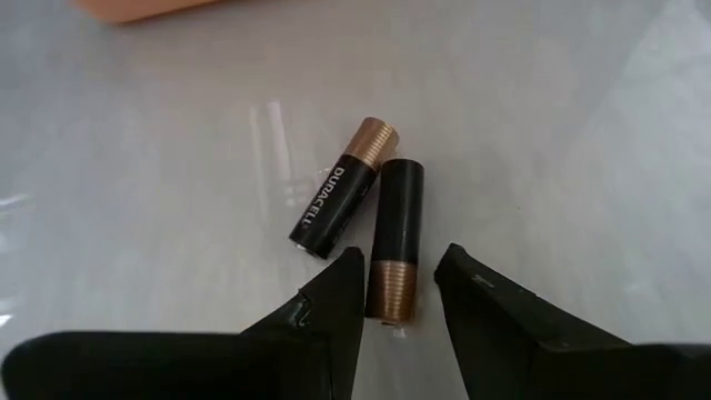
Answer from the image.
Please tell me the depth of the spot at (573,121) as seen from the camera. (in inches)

Approximately 4.4 in.

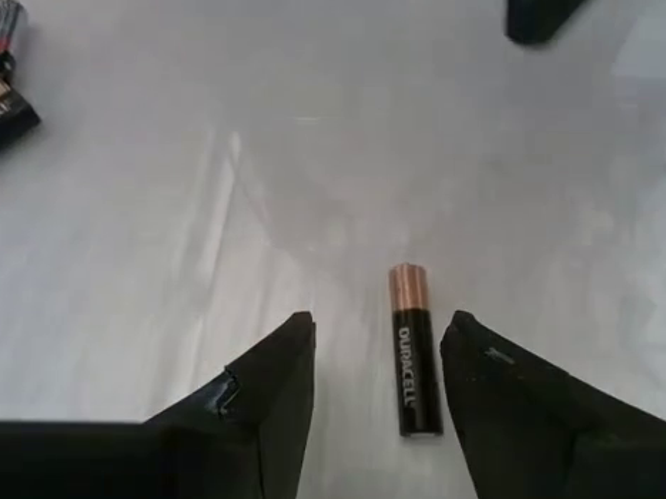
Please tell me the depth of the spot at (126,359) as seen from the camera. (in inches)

Approximately 4.9 in.

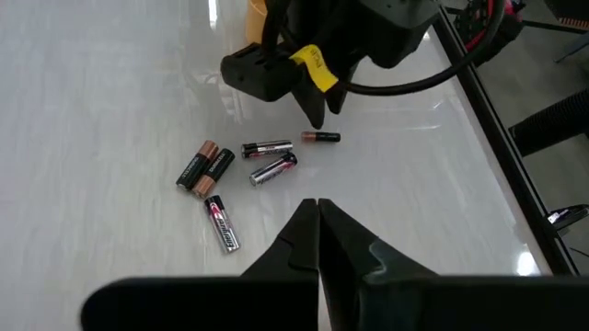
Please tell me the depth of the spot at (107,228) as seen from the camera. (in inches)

Approximately 9.1 in.

